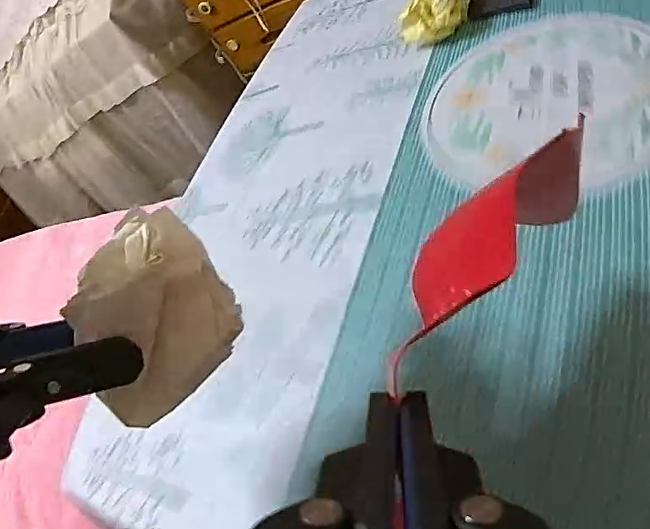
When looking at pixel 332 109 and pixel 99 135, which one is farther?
pixel 99 135

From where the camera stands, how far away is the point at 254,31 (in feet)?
3.79

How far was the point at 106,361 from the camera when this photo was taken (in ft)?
0.58

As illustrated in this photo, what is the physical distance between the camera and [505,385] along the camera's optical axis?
23.6 centimetres

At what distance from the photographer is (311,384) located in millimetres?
300

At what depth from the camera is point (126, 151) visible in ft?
5.18

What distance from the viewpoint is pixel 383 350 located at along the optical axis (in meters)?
0.29

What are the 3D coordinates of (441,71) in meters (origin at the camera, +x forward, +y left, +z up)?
(0.404, -0.093, 0.161)

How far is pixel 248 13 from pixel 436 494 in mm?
1214

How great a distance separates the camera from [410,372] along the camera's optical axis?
270 millimetres

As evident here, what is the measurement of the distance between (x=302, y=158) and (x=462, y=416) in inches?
10.53

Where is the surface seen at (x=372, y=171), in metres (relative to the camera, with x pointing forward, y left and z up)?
(0.376, -0.034, 0.068)

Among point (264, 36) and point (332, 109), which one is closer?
point (332, 109)

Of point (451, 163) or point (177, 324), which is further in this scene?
point (451, 163)

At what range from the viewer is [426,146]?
0.36 metres

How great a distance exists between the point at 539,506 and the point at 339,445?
0.11 m

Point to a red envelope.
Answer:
(478, 247)

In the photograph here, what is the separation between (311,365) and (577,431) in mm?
158
